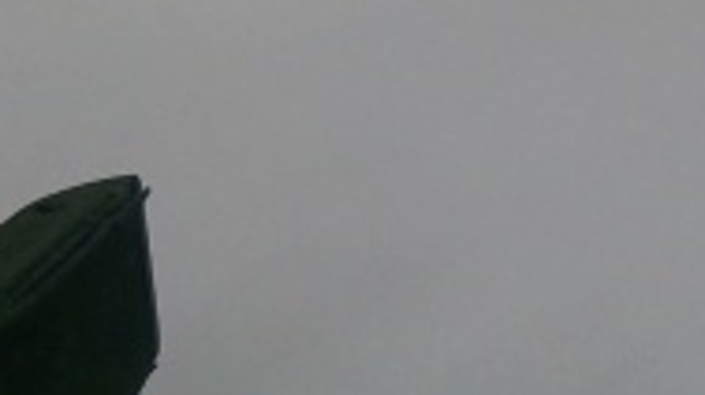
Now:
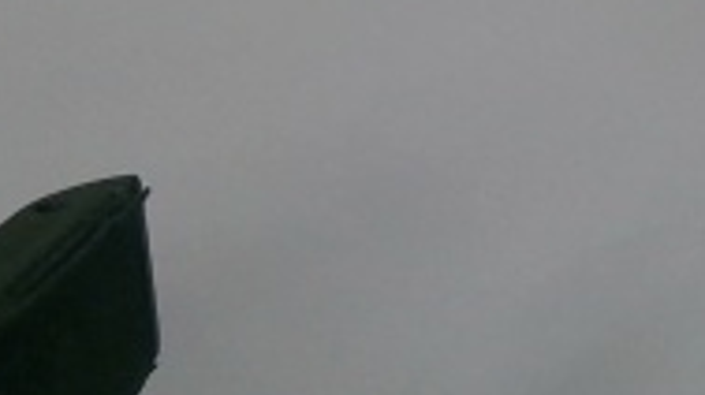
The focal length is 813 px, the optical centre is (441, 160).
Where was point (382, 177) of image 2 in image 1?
[405, 273]
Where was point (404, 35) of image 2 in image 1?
[428, 140]
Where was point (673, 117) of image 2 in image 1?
[675, 226]
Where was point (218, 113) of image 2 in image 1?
[255, 207]
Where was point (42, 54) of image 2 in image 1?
[95, 145]
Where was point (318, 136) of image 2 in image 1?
[347, 232]
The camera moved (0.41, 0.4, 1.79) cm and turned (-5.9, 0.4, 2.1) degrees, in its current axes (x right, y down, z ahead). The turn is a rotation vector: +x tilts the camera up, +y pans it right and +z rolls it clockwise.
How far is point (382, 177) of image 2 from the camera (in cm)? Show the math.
Match in image 1: (405, 273)
Lens distortion: small
With the camera's turn undone = (405, 273) rotated by (5.9, -0.4, -2.1) degrees = (402, 190)
Parallax in x = 402 - 382 = 20 px
Pixels from centre = 402 - 441 = -39 px
Depth = (focal length * move right - pixels from centre * move ahead) / parallax = (813 * 0.41 - (-39) * 1.79) / 20 = (333.33 - (-69.81)) / 20 = 403.14 / 20 = 20.2 cm
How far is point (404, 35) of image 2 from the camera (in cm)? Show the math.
Match in image 1: (428, 140)
Lens distortion: small
With the camera's turn undone = (428, 140) rotated by (5.9, -0.4, -2.1) degrees = (420, 56)
Parallax in y = 56 - 35 = 21 px
Pixels from centre = 56 - 160 = -104 px
Depth = (focal length * move down - pixels from centre * move ahead) / parallax = (813 * 0.4 - (-104) * 1.79) / 21 = (325.2 - (-186.16)) / 21 = 511.36 / 21 = 24.4 cm
